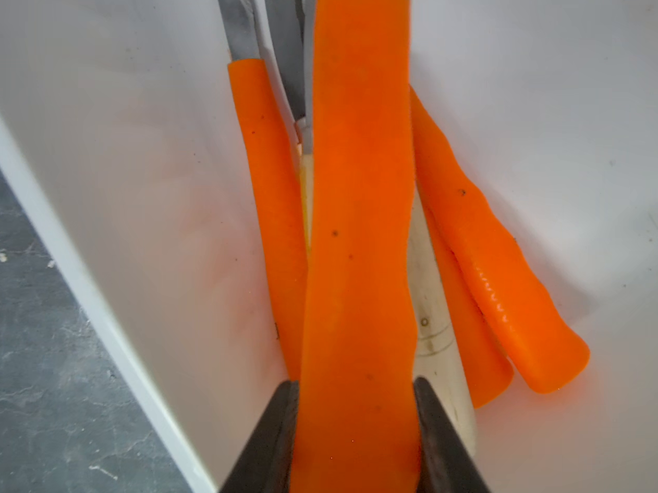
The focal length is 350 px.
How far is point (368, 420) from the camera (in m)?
0.065
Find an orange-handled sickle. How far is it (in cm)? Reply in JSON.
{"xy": [367, 427], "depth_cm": 6.5}
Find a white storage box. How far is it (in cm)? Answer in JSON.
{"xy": [638, 29], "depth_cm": 15.5}
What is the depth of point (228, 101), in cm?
15.2
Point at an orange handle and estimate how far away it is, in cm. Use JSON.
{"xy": [547, 351], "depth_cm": 15.3}
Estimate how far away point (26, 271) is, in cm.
16.7
